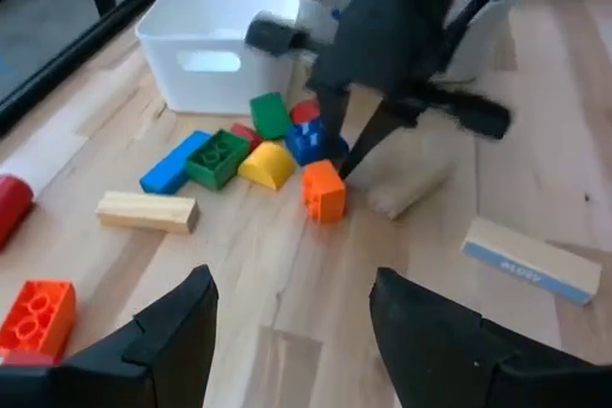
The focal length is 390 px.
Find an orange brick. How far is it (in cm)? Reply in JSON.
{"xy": [322, 187], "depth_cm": 27.7}
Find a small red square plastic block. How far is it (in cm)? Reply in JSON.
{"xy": [33, 332], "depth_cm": 23.1}
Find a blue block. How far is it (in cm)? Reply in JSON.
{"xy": [164, 179], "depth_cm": 31.6}
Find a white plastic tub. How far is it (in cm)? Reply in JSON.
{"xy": [213, 73], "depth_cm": 35.5}
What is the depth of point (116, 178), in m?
0.345
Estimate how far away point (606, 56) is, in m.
0.411
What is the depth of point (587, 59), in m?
0.410
